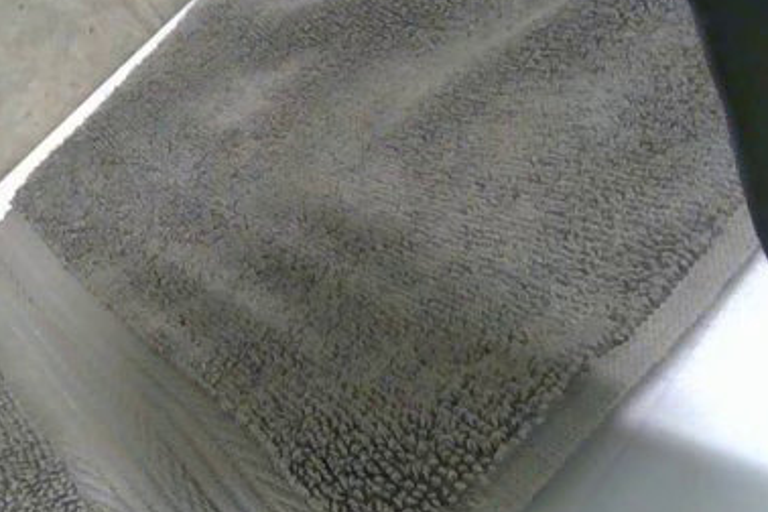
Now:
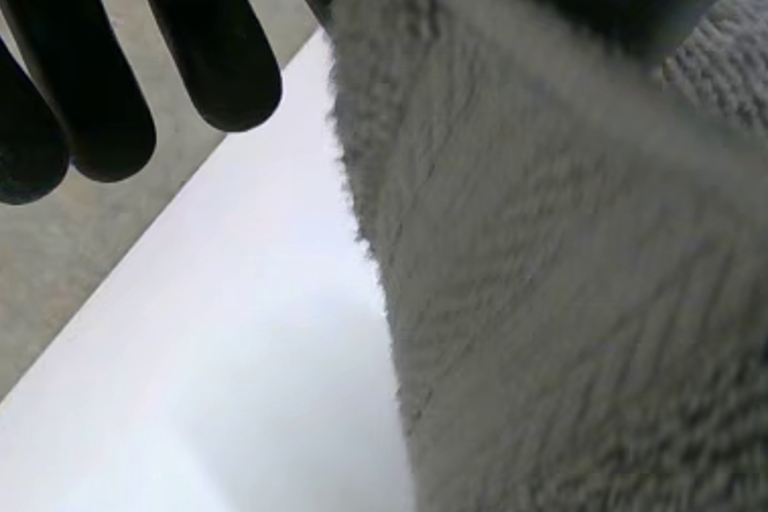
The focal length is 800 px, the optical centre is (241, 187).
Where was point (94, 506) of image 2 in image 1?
out of view
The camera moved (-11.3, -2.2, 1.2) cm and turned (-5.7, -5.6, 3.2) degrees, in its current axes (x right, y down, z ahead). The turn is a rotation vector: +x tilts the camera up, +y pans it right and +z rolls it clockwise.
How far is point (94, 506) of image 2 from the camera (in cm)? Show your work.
Match in image 1: out of view, so can't triangulate
Depth by eye ≈ 42.2 cm
